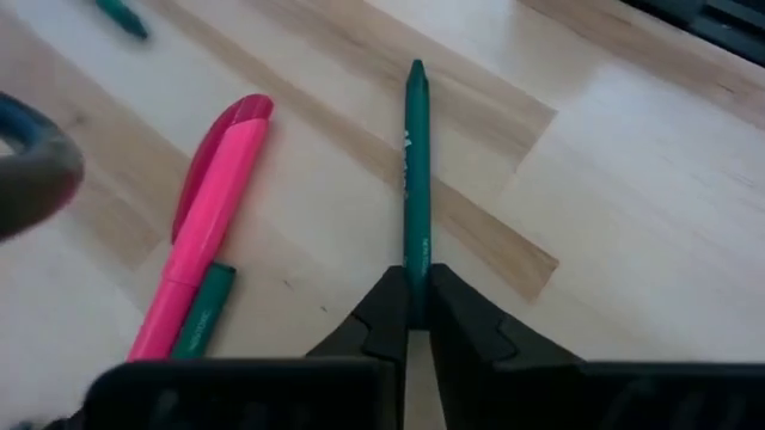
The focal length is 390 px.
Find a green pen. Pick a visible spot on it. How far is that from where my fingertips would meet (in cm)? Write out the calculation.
Where the fingertips would meet: at (421, 286), depth: about 11.0 cm
Green pen: at (415, 179), depth: about 10.4 cm
Forward = object depth - fingertip depth = 10.4 - 11.0 = -0.6 cm
Right of the fingertips: about -0.2 cm
Down from the fingertips: about -3.0 cm
Straight-line distance = sqrt(forward^2 + right^2 + down^2) = sqrt((-0.6)^2 + (-0.2)^2 + (-3.0)^2) = 3.1 cm
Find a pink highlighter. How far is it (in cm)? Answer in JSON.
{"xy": [213, 215], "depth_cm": 10.3}
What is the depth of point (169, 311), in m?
0.097
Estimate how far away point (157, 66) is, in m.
0.127
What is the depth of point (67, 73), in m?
0.129
